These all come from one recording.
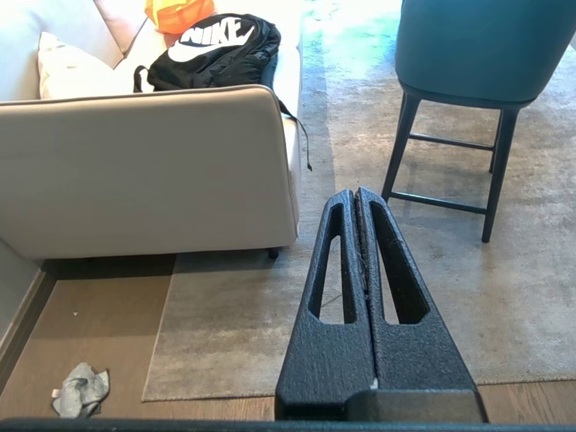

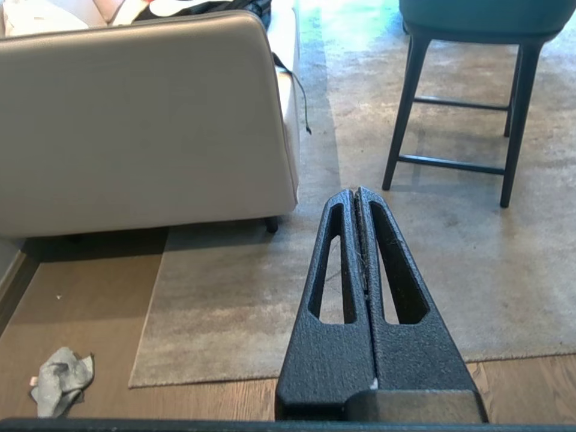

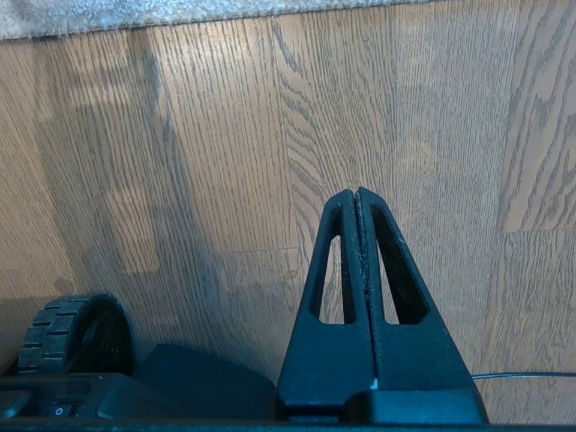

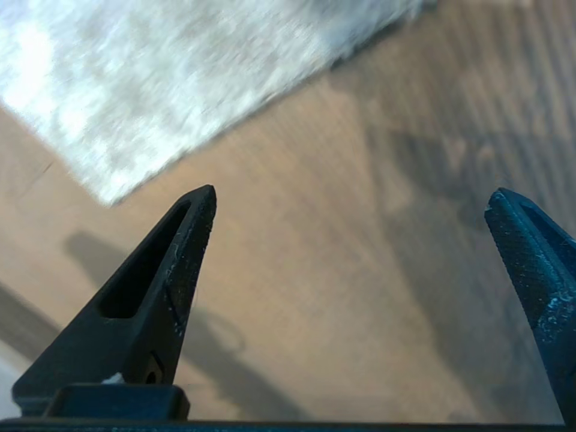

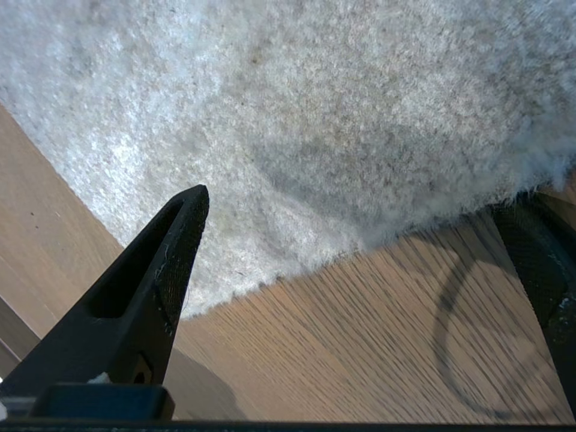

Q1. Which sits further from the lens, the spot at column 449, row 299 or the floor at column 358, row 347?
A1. floor at column 358, row 347

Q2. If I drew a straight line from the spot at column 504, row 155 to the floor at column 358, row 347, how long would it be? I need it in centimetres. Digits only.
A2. 12.5

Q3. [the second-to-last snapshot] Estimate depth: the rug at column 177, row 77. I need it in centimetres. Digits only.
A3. 19.7

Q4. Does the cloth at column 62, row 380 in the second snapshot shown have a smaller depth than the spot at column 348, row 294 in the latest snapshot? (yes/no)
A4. No.

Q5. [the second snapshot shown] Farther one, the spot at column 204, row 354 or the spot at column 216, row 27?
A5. spot at column 204, row 354

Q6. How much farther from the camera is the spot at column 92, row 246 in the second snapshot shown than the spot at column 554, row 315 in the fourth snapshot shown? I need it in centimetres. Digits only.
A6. 121.3

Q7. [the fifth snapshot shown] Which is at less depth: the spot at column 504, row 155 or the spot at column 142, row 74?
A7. spot at column 504, row 155

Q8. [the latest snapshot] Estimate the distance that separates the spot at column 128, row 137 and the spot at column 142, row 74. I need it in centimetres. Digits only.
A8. 3.8

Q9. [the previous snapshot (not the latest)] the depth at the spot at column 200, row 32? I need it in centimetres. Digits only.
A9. 17.4

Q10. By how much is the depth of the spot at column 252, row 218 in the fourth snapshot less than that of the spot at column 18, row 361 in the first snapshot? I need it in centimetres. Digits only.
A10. 94.0

